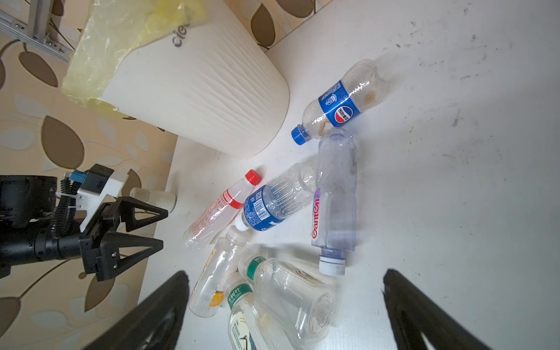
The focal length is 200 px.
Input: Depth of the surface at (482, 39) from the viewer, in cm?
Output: 24.4
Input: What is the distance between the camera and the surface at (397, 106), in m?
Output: 0.285
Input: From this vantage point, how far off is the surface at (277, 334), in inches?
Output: 9.7
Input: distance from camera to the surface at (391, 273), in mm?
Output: 88
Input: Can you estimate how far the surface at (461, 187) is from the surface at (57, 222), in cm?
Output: 53.9
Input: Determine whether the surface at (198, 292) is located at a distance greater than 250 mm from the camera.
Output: yes
